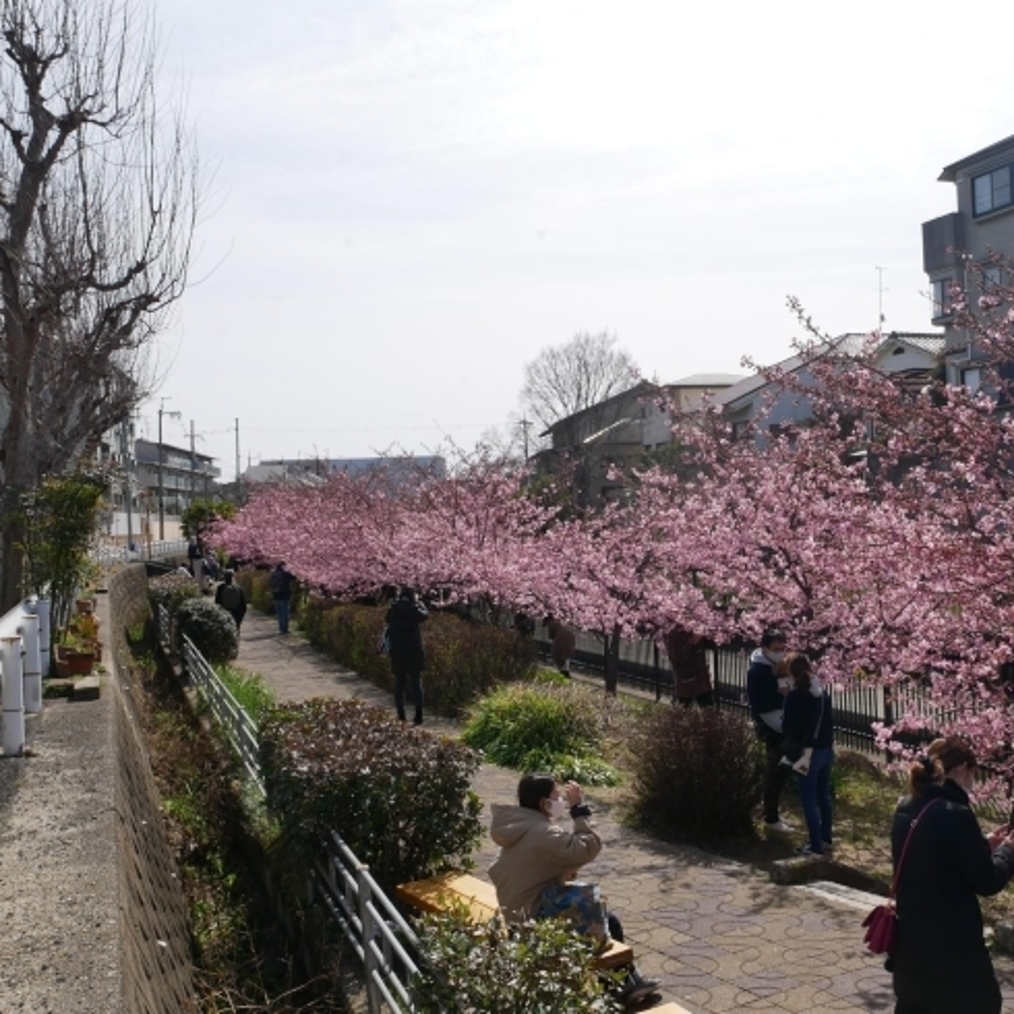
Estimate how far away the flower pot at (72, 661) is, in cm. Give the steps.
Endpoints: (54, 660), (95, 660)
Physical size ≈ 35.4 cm
Apparent size = 95 - 54 = 41 px
Focal length ≈ 1240 px
Distance = focal length · physical size / apparent size = 1240 · 35.4 / 41 = 1070.6 cm
